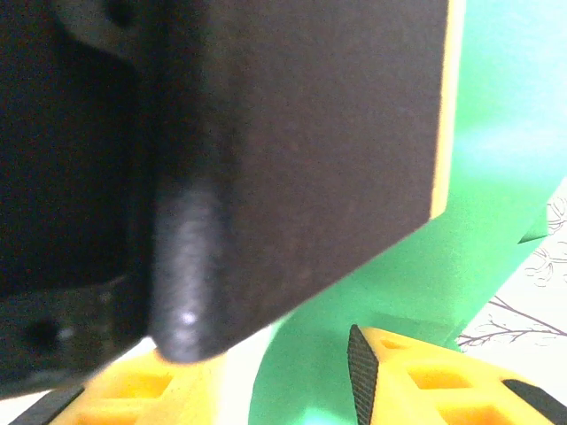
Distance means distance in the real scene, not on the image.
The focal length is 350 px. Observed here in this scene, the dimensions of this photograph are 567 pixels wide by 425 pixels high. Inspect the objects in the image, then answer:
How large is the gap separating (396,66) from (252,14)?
18mm

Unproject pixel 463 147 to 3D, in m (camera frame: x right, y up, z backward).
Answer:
(0.054, 0.020, -0.104)

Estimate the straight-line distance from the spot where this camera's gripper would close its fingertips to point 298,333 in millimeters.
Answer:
16

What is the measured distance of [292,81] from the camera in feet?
0.093

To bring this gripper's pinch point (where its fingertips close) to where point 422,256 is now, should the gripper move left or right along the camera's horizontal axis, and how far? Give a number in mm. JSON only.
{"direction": "right", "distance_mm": 40}

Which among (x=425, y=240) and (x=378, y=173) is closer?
(x=378, y=173)

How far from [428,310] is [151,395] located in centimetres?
8.0

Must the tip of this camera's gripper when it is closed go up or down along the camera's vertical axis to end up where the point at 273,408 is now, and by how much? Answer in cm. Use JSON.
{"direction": "down", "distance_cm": 2.6}

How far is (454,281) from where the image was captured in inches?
4.12

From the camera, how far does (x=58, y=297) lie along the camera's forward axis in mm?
28

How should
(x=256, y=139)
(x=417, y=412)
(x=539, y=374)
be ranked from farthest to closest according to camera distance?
1. (x=539, y=374)
2. (x=417, y=412)
3. (x=256, y=139)

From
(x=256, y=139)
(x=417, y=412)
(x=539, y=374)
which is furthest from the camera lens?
(x=539, y=374)

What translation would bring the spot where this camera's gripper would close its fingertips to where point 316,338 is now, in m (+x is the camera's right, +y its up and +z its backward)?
(0.008, -0.004, -0.014)

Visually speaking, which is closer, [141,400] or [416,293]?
[141,400]

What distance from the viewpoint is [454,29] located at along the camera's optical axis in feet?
0.145

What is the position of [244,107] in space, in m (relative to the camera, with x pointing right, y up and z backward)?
(-0.003, 0.008, -0.026)

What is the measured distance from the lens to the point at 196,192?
2.8 centimetres

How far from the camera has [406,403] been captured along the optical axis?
5.7cm

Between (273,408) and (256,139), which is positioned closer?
(256,139)

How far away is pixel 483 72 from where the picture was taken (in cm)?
10.2

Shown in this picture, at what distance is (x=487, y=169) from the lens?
103 mm

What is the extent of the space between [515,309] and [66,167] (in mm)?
120

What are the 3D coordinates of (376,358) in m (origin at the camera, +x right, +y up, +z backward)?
(0.019, -0.030, -0.071)

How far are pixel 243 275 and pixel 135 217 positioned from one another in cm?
1.2

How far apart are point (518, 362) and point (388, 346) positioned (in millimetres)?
53

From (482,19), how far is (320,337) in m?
0.108

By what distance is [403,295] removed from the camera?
0.106 meters
